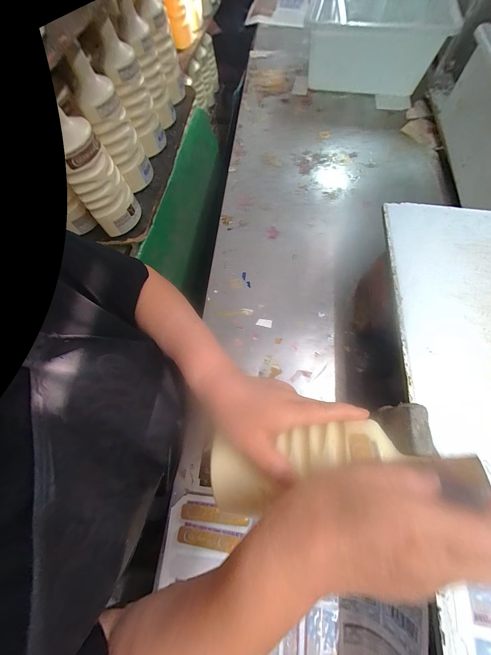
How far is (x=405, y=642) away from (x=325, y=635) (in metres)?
0.089

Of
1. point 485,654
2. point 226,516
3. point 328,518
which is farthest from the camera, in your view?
point 226,516

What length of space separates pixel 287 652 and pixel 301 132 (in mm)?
966

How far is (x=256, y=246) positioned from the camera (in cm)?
52.3

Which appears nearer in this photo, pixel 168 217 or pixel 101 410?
pixel 101 410

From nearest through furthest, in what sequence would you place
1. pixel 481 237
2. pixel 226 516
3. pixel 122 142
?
pixel 226 516
pixel 481 237
pixel 122 142

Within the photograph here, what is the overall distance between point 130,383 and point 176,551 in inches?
9.76

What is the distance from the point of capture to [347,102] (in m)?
0.662

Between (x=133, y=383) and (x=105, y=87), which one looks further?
(x=105, y=87)

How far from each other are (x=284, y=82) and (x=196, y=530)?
1.022m

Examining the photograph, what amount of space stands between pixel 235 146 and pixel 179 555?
0.823 meters

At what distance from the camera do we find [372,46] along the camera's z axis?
21.76 inches

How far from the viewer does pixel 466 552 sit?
0.132 meters

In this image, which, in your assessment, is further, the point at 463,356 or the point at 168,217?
the point at 168,217

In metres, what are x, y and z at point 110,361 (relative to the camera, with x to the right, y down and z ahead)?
(-0.139, 0.035, 0.248)

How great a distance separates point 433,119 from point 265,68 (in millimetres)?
474

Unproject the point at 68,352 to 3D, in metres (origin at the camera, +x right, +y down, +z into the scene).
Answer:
(-0.158, 0.022, 0.214)

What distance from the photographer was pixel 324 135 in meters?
0.622

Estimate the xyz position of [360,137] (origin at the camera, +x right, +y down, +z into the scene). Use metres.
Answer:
(0.303, -0.500, 0.636)

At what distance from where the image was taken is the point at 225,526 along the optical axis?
33.1 cm

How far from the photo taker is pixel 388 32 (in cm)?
51.2

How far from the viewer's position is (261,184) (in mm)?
573

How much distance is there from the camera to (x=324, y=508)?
6.33 inches
